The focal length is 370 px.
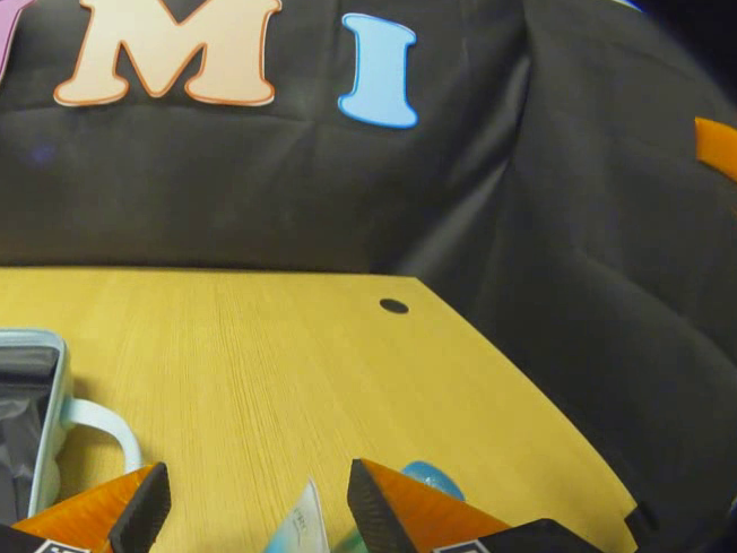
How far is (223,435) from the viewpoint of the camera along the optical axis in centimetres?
27.2

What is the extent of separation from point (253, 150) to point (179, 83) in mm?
179

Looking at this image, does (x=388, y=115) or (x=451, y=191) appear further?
(x=451, y=191)

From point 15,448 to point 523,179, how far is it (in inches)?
37.22

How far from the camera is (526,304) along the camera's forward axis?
0.768 m

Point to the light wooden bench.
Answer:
[261,355]

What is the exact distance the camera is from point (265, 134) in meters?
0.532

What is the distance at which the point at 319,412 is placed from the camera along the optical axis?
33.8 centimetres

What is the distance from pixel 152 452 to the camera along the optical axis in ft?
0.740

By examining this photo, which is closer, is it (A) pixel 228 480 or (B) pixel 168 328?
(A) pixel 228 480

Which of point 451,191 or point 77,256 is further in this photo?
point 451,191

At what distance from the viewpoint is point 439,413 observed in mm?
386

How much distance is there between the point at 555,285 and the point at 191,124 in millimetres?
791

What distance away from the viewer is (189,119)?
46.3 cm

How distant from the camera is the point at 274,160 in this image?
1.833ft

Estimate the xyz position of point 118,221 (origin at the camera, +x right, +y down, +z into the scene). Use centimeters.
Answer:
(-39.2, -11.6, 47.6)

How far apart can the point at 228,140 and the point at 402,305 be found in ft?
1.392

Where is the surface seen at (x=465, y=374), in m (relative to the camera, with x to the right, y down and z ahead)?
(0.141, 0.147, 0.476)
